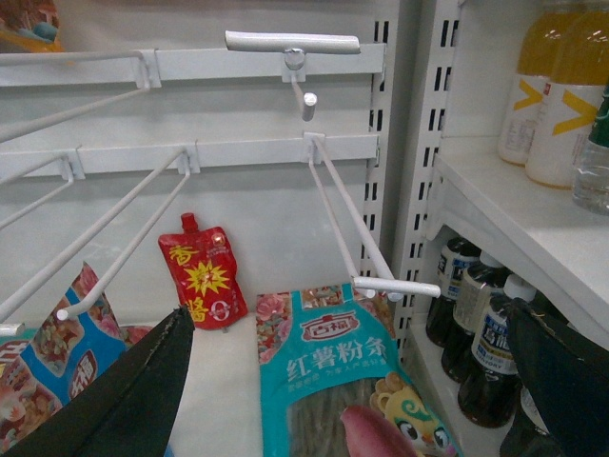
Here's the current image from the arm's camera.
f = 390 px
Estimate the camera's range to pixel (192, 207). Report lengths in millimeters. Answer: roughly 500 millimeters
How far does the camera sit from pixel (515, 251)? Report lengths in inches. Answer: roughly 13 inches
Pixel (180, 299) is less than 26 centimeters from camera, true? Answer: nope
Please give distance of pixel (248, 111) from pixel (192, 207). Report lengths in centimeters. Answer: roughly 15 centimeters
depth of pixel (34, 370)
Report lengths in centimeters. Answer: roughly 28 centimeters
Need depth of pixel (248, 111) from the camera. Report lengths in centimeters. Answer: roughly 44 centimeters
